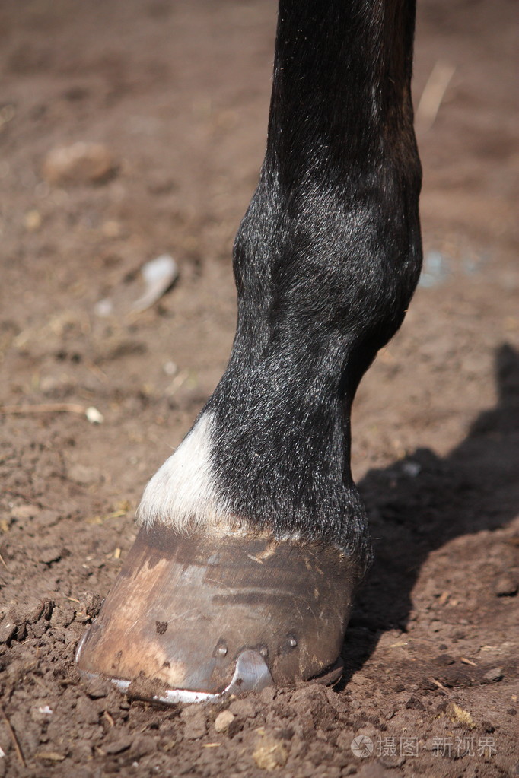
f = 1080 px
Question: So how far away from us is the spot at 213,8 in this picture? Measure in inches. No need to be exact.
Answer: 35

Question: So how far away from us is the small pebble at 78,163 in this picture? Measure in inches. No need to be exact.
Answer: 26

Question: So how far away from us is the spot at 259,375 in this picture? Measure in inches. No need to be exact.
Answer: 13

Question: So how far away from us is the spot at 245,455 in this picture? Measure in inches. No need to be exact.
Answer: 12

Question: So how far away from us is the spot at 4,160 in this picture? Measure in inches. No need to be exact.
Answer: 27

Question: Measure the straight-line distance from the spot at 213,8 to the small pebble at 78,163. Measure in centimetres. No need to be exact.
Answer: 29

